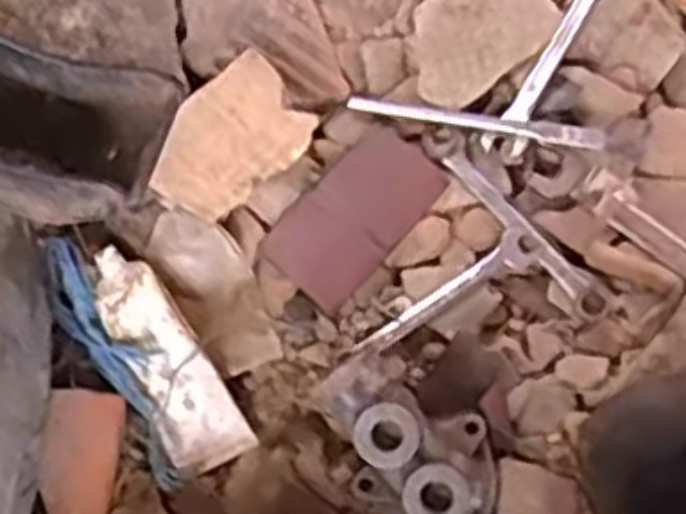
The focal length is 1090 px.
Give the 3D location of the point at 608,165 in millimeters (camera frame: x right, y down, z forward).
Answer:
(144, -49, 596)

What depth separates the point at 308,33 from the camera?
2.039 ft

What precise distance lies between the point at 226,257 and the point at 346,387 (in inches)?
3.87

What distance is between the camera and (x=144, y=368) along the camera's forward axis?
1.829 feet

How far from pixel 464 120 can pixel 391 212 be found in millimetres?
64

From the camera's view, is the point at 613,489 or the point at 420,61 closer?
the point at 613,489

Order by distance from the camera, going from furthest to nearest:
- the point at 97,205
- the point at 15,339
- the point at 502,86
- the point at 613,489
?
the point at 502,86 → the point at 613,489 → the point at 15,339 → the point at 97,205

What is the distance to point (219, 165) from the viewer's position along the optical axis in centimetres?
58.5

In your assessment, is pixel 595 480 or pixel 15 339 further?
pixel 595 480

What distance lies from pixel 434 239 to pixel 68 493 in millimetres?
238

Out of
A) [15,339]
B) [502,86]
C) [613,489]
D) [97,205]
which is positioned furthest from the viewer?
[502,86]

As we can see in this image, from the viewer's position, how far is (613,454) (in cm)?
55.6

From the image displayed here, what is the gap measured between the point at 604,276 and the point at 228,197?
21.0 cm

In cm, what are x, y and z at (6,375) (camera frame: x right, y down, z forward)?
(-15.2, 5.3, 48.5)

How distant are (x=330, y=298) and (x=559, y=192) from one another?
0.139 metres

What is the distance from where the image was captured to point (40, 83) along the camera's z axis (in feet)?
1.427

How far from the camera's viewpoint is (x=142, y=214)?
57.8 cm

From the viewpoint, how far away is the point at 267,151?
0.592 m

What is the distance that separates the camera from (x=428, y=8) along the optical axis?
2.041 ft

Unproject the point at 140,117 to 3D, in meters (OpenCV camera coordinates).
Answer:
(-0.077, -0.053, 0.413)

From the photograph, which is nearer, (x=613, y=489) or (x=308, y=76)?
(x=613, y=489)

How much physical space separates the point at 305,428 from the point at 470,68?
0.722 feet

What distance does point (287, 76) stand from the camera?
615 millimetres
